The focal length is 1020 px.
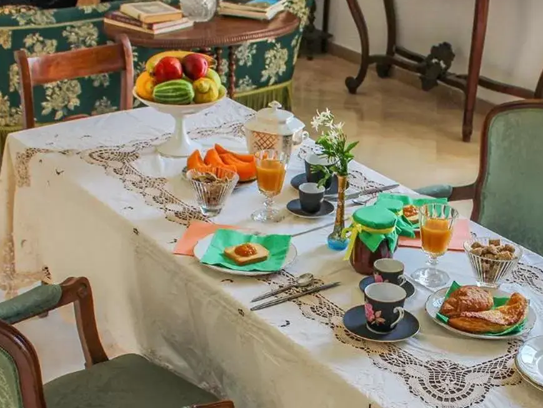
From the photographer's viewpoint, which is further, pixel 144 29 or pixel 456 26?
pixel 456 26

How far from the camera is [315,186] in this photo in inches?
99.1

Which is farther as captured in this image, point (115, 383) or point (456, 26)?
point (456, 26)

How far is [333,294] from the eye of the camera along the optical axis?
2.13 metres

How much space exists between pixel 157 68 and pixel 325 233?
71 cm

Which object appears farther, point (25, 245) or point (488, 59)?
point (488, 59)

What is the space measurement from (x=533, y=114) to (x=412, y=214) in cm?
57

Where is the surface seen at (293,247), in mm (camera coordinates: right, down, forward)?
(52, 99, 2307)

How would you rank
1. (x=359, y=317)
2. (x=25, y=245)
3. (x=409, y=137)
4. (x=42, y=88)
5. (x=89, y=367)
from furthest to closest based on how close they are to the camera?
(x=409, y=137) > (x=42, y=88) > (x=25, y=245) > (x=89, y=367) > (x=359, y=317)

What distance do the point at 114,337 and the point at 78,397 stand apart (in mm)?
398

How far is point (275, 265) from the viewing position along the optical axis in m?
2.22

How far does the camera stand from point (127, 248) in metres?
2.44

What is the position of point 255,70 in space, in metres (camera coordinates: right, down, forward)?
(-0.07, -0.61, 4.74)

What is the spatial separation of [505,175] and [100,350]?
1.19 metres

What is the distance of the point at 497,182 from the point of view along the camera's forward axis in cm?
282

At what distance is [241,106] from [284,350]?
1471 mm

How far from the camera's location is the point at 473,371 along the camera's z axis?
1862mm

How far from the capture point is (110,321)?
103 inches

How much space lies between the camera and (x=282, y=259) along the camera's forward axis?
88.4 inches

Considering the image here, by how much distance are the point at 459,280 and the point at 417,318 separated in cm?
22

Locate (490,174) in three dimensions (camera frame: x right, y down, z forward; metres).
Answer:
(0.62, -0.08, 2.84)

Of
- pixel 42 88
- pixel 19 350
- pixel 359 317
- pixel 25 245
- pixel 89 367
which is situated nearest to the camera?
pixel 19 350

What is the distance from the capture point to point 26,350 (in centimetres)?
170
